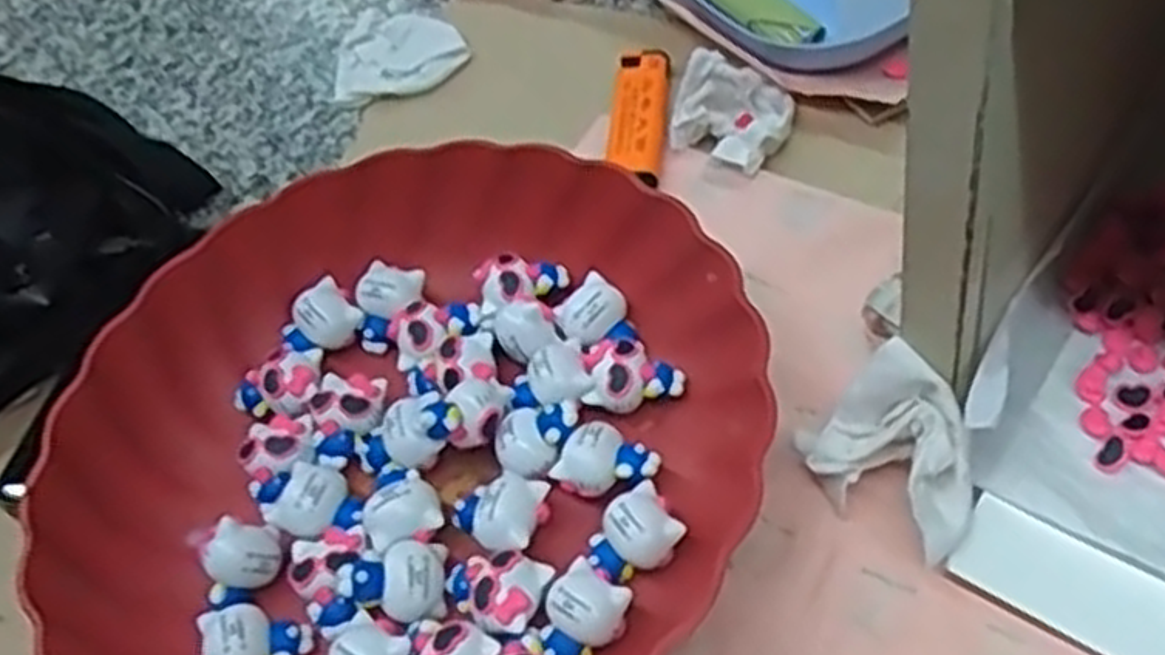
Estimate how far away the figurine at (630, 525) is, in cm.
37.1
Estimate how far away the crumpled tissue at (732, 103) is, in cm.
48.5
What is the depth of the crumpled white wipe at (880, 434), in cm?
36.6
